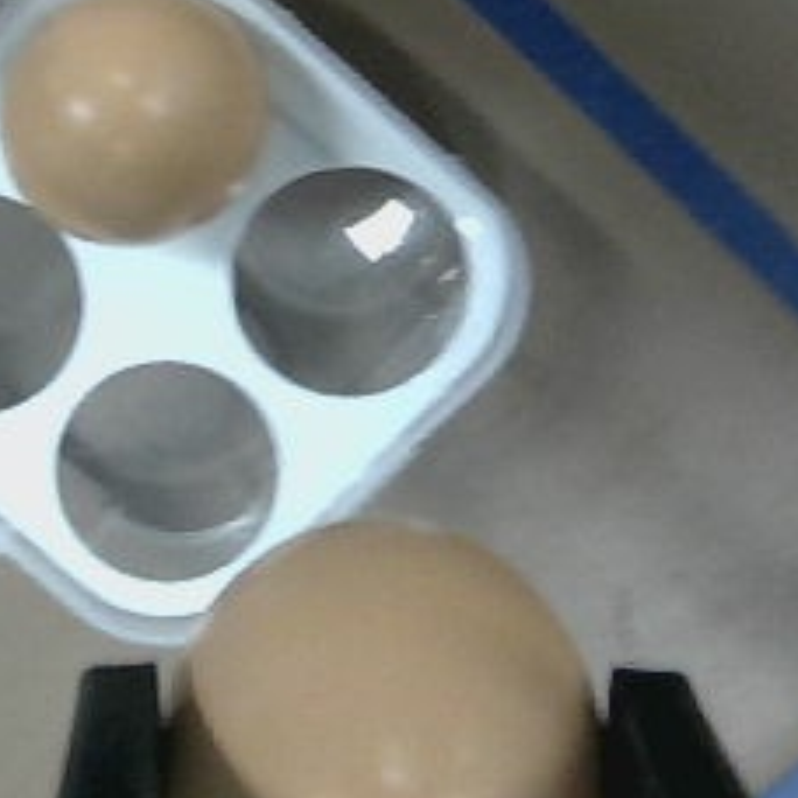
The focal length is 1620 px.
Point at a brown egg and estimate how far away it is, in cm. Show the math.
Pixel: (386, 761)
Edge pixels: (176, 773), (596, 773)
Size in the image = 596 − 176 = 420 px
True size ≈ 3.7 cm
Depth = focal length × true size / size in the image = 1620 × 3.7 / 420 = 14.3 cm
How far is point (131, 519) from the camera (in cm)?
30.0
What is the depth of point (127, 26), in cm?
24.2
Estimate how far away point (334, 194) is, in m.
0.288
